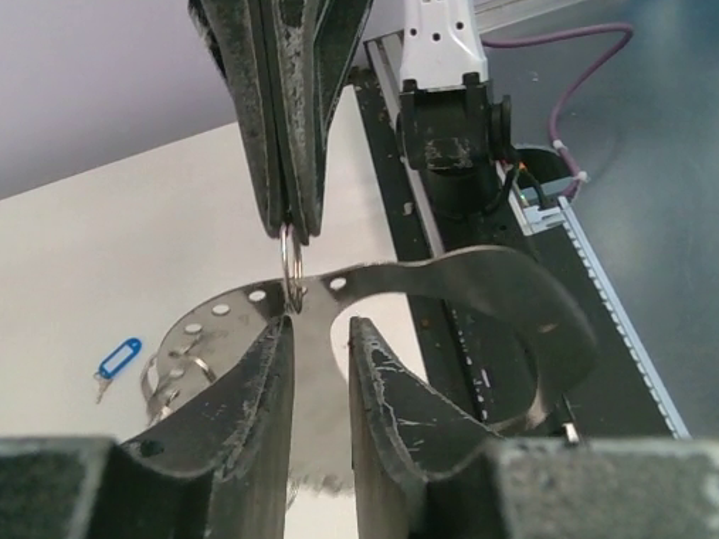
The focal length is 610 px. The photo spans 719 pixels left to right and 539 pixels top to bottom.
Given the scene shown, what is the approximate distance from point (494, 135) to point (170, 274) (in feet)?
1.194

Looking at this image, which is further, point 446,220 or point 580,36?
point 580,36

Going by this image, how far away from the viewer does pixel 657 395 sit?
0.447 meters

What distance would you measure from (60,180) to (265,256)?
0.367 m

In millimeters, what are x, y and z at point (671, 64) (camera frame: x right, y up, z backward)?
(318, 210, -634)

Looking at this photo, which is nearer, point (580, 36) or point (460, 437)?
point (460, 437)

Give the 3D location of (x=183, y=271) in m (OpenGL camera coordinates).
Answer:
(-0.188, -0.002, -0.641)

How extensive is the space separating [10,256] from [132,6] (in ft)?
1.115

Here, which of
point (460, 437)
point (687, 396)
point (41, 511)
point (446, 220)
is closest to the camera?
point (41, 511)

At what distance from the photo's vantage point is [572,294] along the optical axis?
50.5 centimetres

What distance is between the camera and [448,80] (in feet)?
1.519

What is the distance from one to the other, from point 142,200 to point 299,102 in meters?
0.661

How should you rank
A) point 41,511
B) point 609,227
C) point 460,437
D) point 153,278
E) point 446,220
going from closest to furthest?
point 41,511, point 460,437, point 609,227, point 446,220, point 153,278

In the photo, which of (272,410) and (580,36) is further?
(580,36)

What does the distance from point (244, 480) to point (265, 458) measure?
1.9 cm

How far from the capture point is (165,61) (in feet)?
2.508

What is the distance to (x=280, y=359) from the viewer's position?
115 millimetres

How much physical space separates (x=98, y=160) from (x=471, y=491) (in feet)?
3.047

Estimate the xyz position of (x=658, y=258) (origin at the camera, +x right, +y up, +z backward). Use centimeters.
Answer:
(24.3, 0.9, -50.9)

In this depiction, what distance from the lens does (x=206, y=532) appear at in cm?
5.2

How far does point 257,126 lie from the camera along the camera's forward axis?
0.401ft

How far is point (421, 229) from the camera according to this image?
23.63 inches

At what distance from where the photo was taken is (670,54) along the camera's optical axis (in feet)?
2.112
